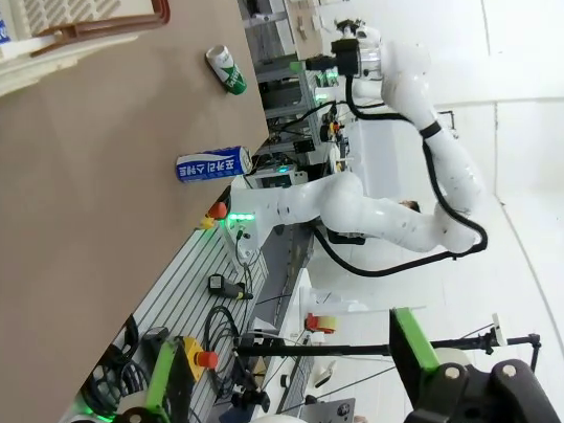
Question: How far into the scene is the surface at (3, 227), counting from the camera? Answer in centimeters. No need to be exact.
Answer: 33 cm from the camera.

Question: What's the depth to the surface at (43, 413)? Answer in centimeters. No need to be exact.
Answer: 34 cm or so.

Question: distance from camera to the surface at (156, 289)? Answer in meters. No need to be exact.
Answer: Its depth is about 0.81 m.

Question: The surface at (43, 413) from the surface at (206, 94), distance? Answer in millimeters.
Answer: About 786 mm.

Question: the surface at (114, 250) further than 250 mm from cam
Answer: yep

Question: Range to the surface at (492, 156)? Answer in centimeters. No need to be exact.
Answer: Maybe 359 cm.

